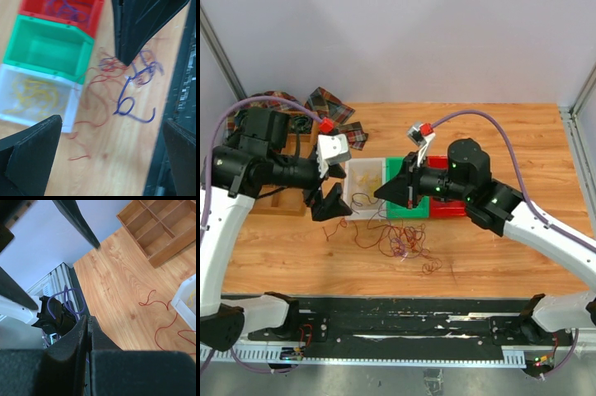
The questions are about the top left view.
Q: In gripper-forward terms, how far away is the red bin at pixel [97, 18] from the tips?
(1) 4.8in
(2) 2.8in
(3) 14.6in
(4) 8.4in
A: (3)
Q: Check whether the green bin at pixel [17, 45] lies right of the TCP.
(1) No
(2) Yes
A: (1)
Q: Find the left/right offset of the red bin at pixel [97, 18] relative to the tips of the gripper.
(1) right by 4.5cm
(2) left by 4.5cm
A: (2)
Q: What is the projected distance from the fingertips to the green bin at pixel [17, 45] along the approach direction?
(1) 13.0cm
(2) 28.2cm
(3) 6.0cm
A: (2)
